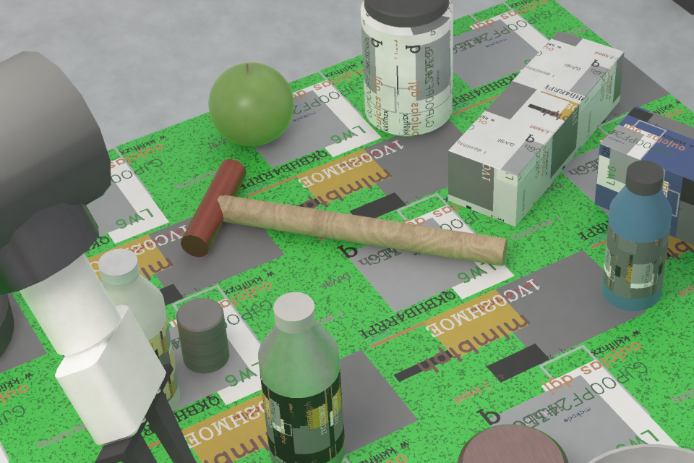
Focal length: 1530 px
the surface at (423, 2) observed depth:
1.43 m.
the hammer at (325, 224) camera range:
1.39 m.
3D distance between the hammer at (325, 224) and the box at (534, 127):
0.21 m.
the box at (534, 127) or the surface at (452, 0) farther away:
The surface at (452, 0).
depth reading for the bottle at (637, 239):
1.27 m.
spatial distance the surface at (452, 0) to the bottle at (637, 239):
1.86 m.
